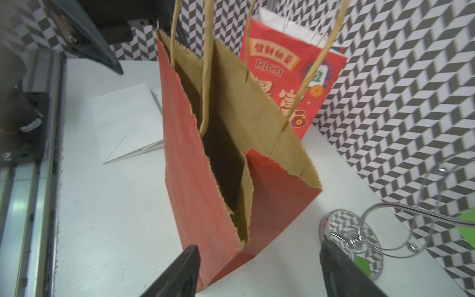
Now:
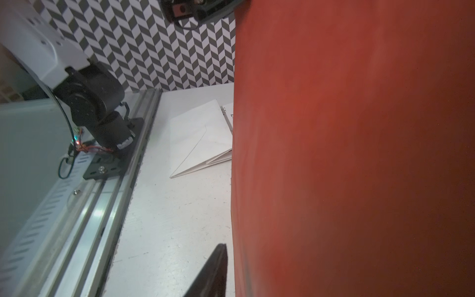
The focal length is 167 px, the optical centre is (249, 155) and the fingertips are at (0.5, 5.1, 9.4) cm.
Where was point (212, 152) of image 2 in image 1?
[148, 139]
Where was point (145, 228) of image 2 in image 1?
[86, 208]
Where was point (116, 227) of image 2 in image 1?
[48, 212]
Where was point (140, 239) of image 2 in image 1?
[82, 218]
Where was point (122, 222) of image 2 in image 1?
[54, 207]
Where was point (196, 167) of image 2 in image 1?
[131, 154]
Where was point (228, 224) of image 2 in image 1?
[168, 199]
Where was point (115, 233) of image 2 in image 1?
[49, 218]
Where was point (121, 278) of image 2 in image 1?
[70, 249]
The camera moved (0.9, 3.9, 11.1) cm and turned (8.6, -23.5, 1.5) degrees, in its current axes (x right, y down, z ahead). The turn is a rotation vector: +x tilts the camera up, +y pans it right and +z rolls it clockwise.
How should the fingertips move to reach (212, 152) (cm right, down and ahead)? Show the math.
Match in image 1: (148, 139)
Lens distortion: small, but non-square pixels can throw off triangulation
Depth by eye ≈ 34.6 cm
Right of the camera ≈ -7.5 cm
Down from the camera ≈ -0.6 cm
From the fingertips = (right, down, depth) - fingertips = (-7.5, -0.6, 34.6) - (0.5, 5.1, 9.4) = (-8.0, -5.7, 25.2) cm
Between the fingers? no
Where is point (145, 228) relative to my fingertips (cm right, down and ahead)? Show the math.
Match in image 1: (86, 208)
Lens distortion: small
With the camera's turn undone = (86, 208) rotated by (-8.6, 23.5, -1.5) degrees = (182, 223)
Parallax in x = 182 - 145 = 37 px
Pixels from centre = 182 - 249 = -67 px
Depth = (focal length * move right - pixels from centre * move ahead) / parallax = (167 * 0.9 - (-67) * 11.1) / 37 = (150.3 - (-743.7)) / 37 = 894 / 37 = 24.2 cm
Right of the camera ≈ -15.1 cm
Down from the camera ≈ 10.0 cm
From the fingertips = (right, down, depth) - fingertips = (-15.1, 10.0, 24.2) - (0.5, 5.1, 9.4) = (-15.6, 4.9, 14.8) cm
Between the fingers? no
